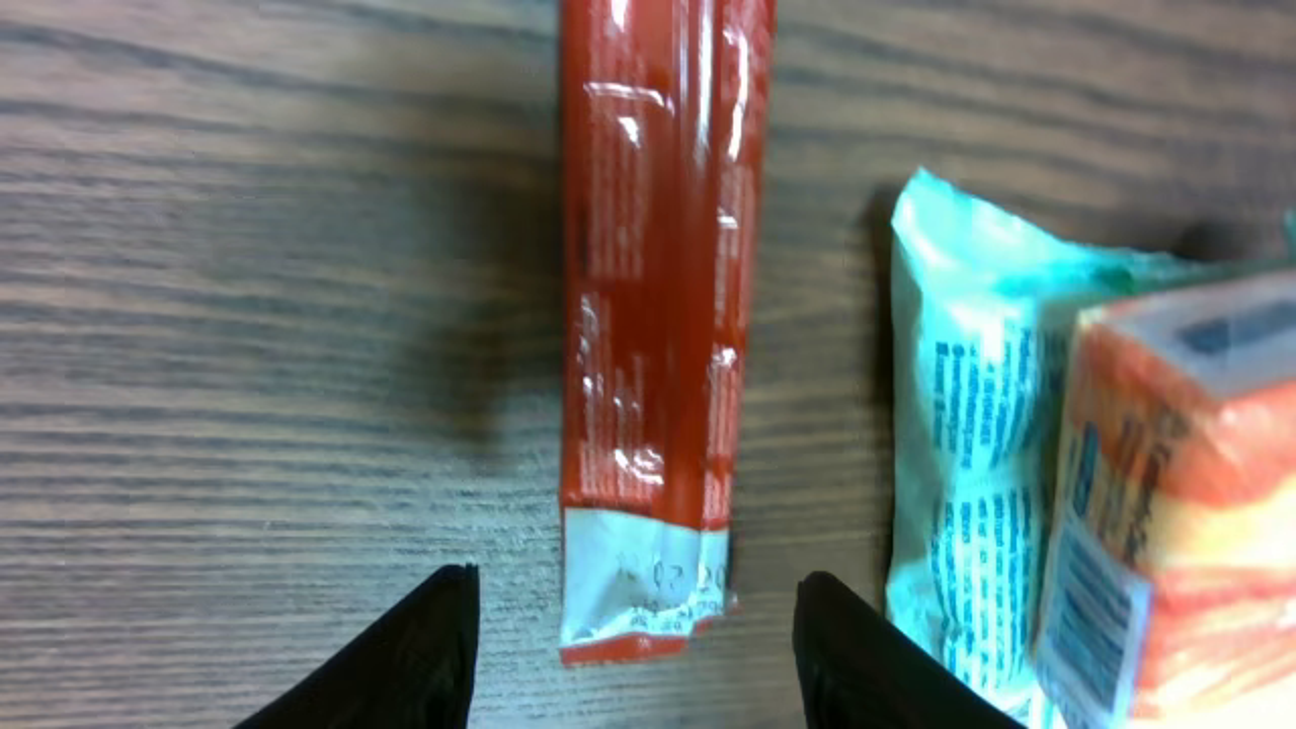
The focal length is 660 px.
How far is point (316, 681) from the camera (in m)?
0.061
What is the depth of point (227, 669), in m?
0.122
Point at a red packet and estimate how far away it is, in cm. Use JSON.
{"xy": [663, 57], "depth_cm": 8.7}
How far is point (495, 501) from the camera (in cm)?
11.7
